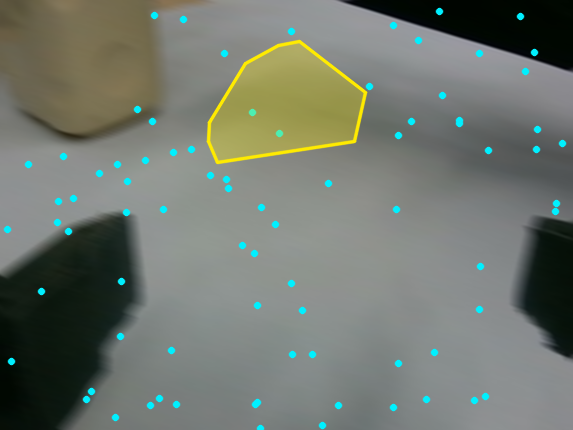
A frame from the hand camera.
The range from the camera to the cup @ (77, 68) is 224 millimeters.
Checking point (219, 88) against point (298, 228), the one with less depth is point (298, 228).
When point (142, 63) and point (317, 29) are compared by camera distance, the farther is point (317, 29).
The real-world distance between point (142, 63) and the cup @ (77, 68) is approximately 44 millimeters.
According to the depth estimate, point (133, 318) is 167 millimeters from the camera.
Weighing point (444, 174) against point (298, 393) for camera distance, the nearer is point (298, 393).
